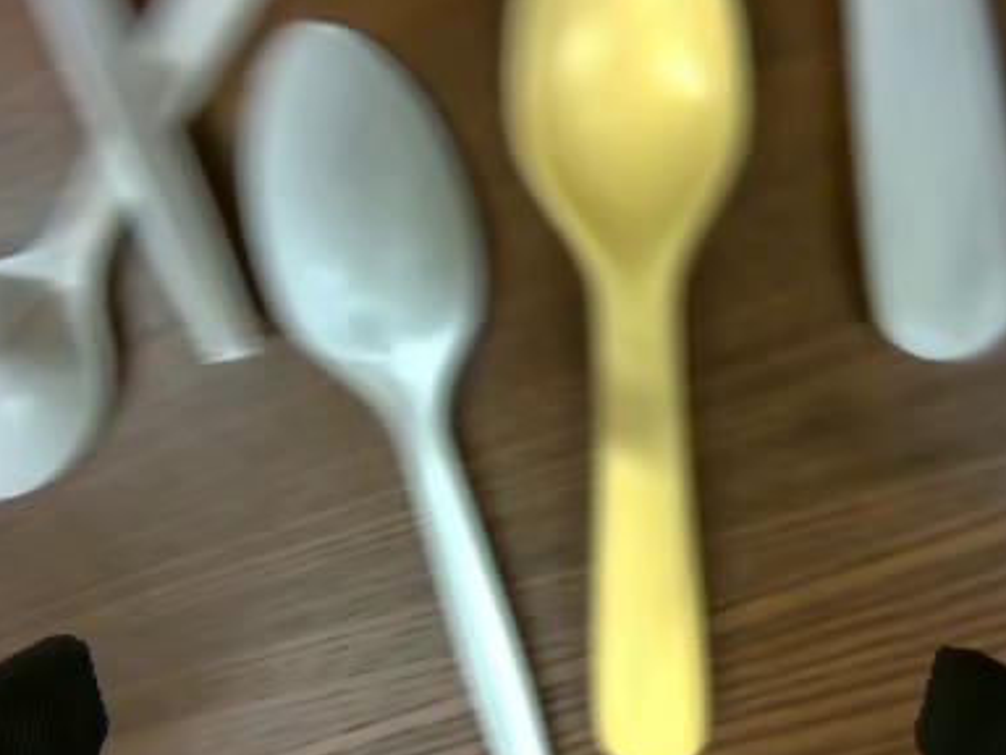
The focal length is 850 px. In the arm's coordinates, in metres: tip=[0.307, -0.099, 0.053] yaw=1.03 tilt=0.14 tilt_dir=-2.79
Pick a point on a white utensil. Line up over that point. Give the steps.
White utensil: pixel (944, 213)
Going straight down, the gripper lands at: (548, 442)
Offset right in the picture: about 0.061 m
Offset up in the picture: about 0.044 m
Picture right, in the arm's axes = (cos(yaw), sin(yaw)) = (cos(1.03), sin(1.03)) = (0.515, 0.857)
Picture up, in the arm's axes = (-sin(yaw), cos(yaw)) = (-0.857, 0.515)
Move = offset right * picture right + offset up * picture up = 0.061 * (0.515, 0.857) + 0.044 * (-0.857, 0.515) = (-0.006, 0.075) m
Goal = tip + move = (0.307, -0.099) + (-0.006, 0.075) = (0.301, -0.024) m
Distance to move = sqrt((-0.006)^2 + 0.075^2) = 0.075 m
Lined up to begin with (within 0.02 m)? 0.075 >= 0.02, so no
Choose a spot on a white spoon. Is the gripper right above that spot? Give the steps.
White spoon: pixel (354, 190)
Going straight down, the gripper lands at: (548, 442)
Offset right in the picture: about -0.033 m
Offset up in the picture: about 0.045 m
Picture right, in the arm's axes = (cos(yaw), sin(yaw)) = (cos(1.03), sin(1.03)) = (0.515, 0.857)
Picture up, in the arm's axes = (-sin(yaw), cos(yaw)) = (-0.857, 0.515)
Move = offset right * picture right + offset up * picture up = -0.033 * (0.515, 0.857) + 0.045 * (-0.857, 0.515) = (-0.056, -0.005) m
Goal = tip + move = (0.307, -0.099) + (-0.056, -0.005) = (0.251, -0.104) m
Distance to move = sqrt((-0.056)^2 + (-0.005)^2) = 0.056 m
Lined up (within 0.02 m)? 0.056 >= 0.02, so no
